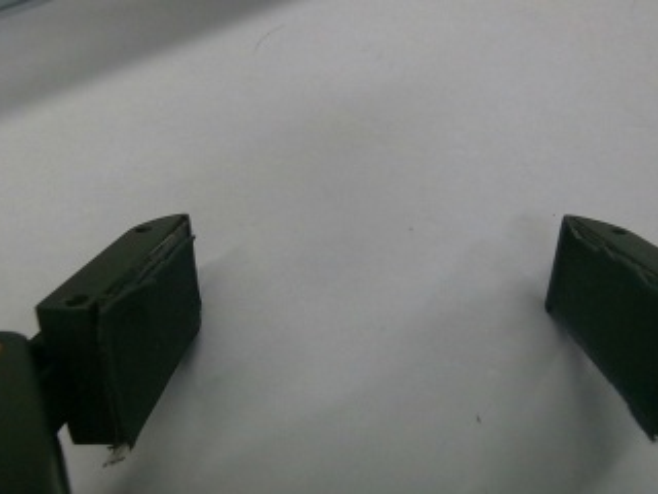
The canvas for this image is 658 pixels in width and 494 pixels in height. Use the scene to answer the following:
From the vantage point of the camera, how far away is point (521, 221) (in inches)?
4.49

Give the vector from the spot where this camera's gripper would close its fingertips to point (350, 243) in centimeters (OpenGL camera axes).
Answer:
(-0.9, 0.3, -0.1)

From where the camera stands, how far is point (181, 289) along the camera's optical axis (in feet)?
0.281

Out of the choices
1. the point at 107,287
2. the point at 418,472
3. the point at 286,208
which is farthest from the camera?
the point at 286,208

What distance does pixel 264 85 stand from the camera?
13.5 centimetres

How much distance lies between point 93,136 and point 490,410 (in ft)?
0.411

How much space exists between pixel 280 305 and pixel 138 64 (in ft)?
0.297

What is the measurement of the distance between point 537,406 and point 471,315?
0.077ft

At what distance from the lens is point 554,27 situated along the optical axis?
14.4 centimetres

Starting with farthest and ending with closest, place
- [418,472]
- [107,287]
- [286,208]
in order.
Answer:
[286,208] > [418,472] > [107,287]

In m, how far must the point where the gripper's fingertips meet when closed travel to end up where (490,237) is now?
0.027

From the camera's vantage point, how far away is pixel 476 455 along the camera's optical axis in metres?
0.091

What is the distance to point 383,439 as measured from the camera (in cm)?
9.3

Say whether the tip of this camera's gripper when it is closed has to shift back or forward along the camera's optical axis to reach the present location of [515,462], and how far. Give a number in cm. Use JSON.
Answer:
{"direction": "back", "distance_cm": 2.1}

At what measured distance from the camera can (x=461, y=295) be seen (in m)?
0.106

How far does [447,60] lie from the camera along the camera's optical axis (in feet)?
0.453

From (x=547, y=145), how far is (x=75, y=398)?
0.125 m

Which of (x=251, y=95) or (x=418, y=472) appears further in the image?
(x=251, y=95)

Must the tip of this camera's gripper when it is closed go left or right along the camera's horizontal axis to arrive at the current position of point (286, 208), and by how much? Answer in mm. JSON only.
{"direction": "left", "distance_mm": 25}

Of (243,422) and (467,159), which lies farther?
(467,159)

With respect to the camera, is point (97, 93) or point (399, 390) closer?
point (399, 390)

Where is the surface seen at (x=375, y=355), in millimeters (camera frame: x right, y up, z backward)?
(10, -24, -100)

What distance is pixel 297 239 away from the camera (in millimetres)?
113

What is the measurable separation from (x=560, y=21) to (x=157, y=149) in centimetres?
13.5

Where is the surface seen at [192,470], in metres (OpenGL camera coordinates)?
(-0.028, -0.045, -0.091)

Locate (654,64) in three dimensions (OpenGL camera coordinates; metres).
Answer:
(0.103, 0.058, -0.137)

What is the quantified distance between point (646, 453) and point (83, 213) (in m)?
0.142
